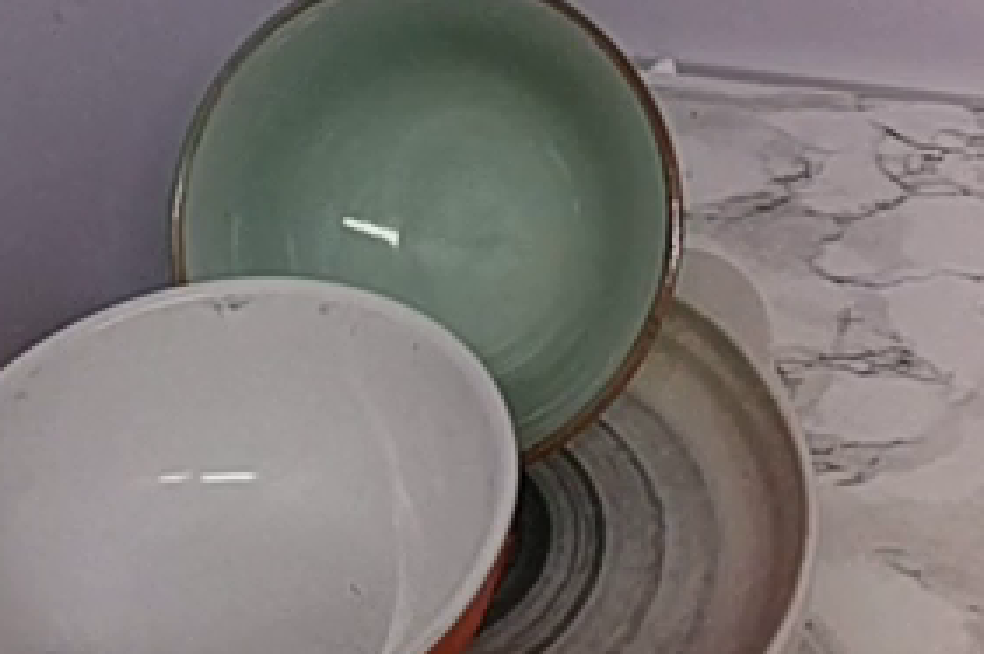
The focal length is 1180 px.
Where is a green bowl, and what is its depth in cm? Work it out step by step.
Pixel: (435, 141)
Endpoints: (225, 66), (669, 290)
Size in the image = √((669 − 225)² + (290 − 66)²) = 497 px
Actual size ≈ 11.7 cm
Depth = focal length × actual size / size in the image = 1180 × 11.7 / 497 = 27.8 cm
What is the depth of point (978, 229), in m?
0.379
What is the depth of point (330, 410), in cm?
23.8
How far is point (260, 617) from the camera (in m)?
0.224
